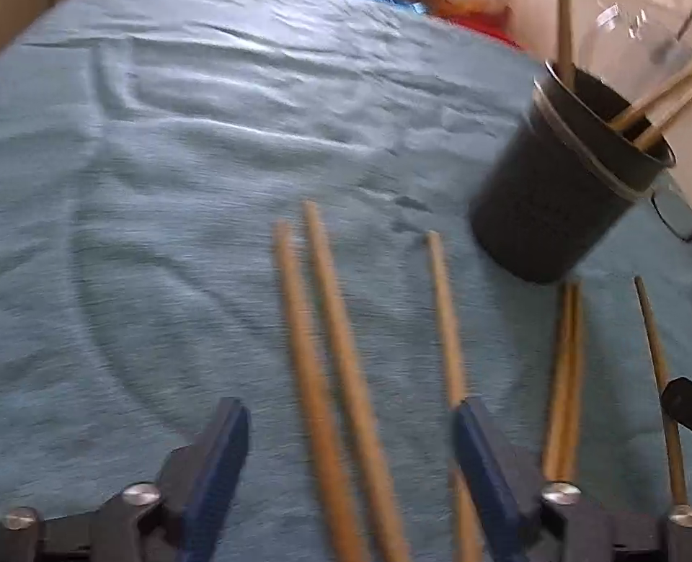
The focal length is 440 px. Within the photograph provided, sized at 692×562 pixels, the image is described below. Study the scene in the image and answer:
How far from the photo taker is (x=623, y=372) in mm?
214

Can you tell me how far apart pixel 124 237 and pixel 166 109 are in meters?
0.101

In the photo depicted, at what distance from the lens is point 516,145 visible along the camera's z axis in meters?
0.205

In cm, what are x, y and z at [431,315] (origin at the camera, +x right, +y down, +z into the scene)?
(3.9, 1.6, 19.9)

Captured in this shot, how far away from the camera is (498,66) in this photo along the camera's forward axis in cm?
43.2

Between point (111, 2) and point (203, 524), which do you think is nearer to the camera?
point (203, 524)

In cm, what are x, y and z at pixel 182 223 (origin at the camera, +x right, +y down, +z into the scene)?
(-7.4, -2.6, 18.9)

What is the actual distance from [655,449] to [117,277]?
0.921 feet

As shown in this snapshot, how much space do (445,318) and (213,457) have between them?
0.431 feet

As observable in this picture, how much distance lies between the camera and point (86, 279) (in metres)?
0.158

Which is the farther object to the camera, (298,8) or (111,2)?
(298,8)

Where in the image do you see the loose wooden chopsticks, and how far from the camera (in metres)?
[347, 388], 0.162 metres

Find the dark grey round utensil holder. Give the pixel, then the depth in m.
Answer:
(558, 193), 0.190 m

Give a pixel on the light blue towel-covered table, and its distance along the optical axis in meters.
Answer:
(66, 259), 0.160 meters

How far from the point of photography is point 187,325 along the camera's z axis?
0.530 ft

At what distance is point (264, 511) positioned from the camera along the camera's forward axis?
0.130 m

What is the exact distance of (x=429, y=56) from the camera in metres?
0.387

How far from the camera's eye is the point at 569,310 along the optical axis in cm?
22.4

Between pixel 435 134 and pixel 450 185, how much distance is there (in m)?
0.055

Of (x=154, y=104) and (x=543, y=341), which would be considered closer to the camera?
(x=543, y=341)
